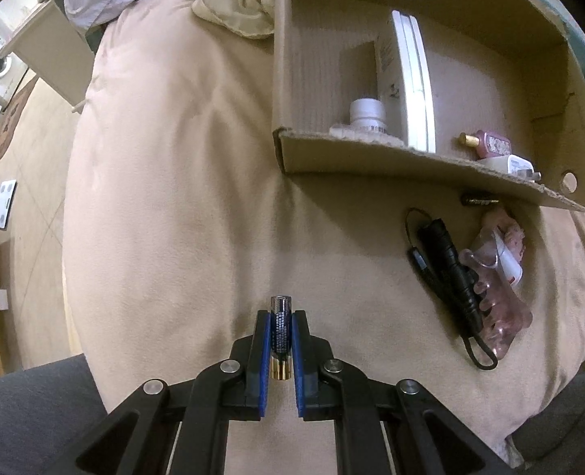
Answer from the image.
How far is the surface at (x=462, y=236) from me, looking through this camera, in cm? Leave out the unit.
15.0
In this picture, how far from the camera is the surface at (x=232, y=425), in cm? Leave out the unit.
12.4
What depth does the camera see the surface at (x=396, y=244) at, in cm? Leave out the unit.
14.8
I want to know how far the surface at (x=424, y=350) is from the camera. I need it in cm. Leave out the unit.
13.5
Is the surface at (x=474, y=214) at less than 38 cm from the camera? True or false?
True.
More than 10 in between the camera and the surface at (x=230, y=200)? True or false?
False.
